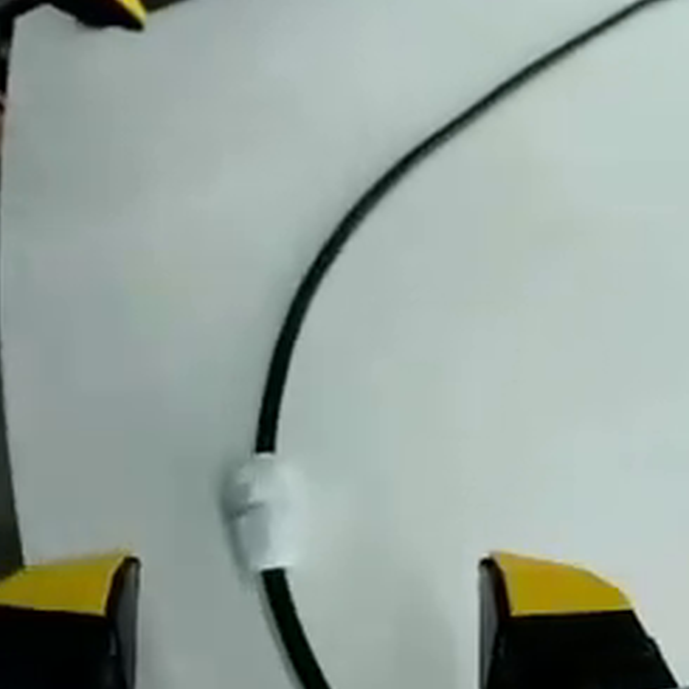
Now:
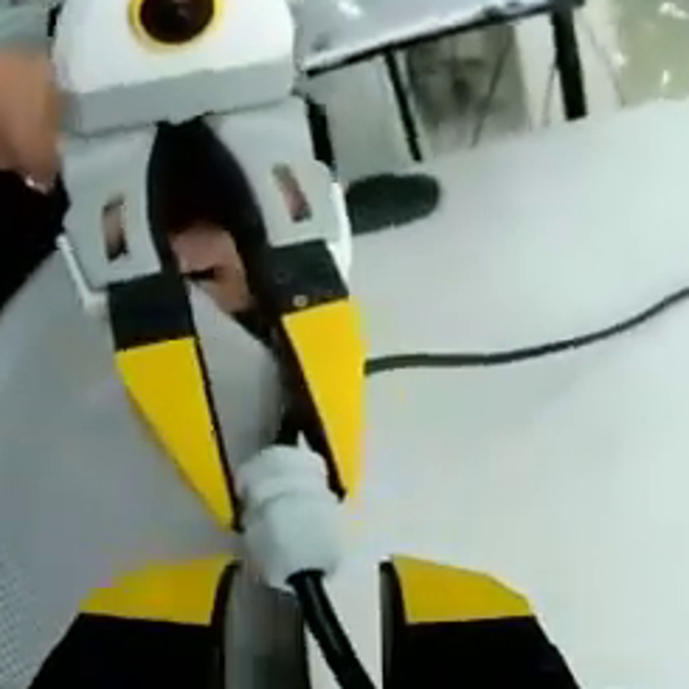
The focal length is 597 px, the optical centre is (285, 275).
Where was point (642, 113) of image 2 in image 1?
out of view
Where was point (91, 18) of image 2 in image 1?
moved
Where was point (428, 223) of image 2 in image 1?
[193, 5]
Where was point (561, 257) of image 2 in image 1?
[368, 26]
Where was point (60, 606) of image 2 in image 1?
out of view
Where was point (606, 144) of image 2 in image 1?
out of view
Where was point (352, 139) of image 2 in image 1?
out of view
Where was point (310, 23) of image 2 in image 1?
out of view
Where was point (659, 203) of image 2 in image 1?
out of view
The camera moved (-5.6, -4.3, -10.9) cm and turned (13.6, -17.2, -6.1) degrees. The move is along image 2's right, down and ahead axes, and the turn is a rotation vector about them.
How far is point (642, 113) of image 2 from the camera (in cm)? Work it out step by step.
In image 1: out of view, so can't triangulate
Estimated depth ≈ 56.1 cm
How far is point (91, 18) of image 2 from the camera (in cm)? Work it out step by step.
In image 1: it moved, so can't triangulate
Estimated depth ≈ 14.3 cm
